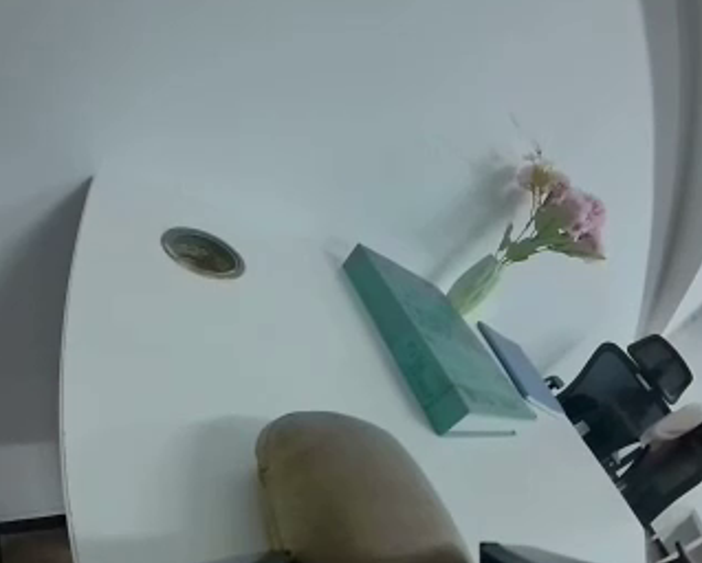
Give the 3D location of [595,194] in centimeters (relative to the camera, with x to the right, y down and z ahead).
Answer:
(48.8, -21.1, 61.0)

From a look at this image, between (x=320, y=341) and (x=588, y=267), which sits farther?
(x=588, y=267)

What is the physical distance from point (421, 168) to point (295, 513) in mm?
402

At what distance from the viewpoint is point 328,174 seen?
373 mm

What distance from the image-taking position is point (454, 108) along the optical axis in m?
0.376

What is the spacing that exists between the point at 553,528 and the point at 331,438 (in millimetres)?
280

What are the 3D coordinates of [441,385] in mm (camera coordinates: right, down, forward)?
(74, 83, 255)

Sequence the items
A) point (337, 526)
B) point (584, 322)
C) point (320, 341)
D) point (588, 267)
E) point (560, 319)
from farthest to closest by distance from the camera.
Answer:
point (584, 322) > point (560, 319) > point (588, 267) > point (320, 341) > point (337, 526)

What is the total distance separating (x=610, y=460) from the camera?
1.213 m

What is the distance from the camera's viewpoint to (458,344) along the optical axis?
1.131 feet

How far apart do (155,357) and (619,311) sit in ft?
6.506

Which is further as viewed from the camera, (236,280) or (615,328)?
(615,328)

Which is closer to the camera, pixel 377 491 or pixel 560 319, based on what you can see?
pixel 377 491

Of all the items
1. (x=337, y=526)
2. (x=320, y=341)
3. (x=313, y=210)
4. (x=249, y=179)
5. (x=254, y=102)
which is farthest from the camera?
(x=313, y=210)

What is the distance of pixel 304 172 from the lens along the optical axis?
36.0 cm

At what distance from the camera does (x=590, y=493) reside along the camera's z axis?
0.345 metres

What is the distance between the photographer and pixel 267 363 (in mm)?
197

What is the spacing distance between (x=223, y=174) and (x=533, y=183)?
39.1 cm

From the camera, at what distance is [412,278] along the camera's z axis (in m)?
0.441

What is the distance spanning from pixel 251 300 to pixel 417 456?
164mm

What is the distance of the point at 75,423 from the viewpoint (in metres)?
0.103

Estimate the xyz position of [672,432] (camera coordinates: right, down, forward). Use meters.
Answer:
(1.371, 0.528, 0.939)

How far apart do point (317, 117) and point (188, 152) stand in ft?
0.398
